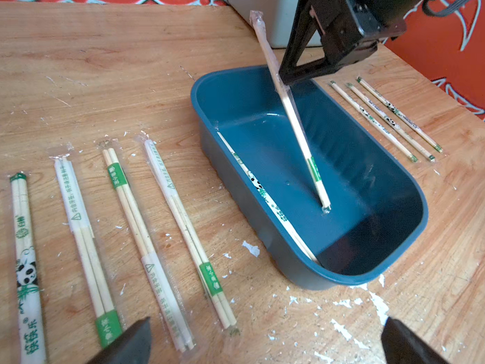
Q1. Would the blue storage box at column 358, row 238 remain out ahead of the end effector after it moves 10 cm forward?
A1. yes

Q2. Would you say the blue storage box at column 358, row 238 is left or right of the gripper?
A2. Hmm, right.

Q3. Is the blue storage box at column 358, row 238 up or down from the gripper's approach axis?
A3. Shift down.

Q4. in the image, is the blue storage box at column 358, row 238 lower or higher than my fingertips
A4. The blue storage box at column 358, row 238 is higher in the image.

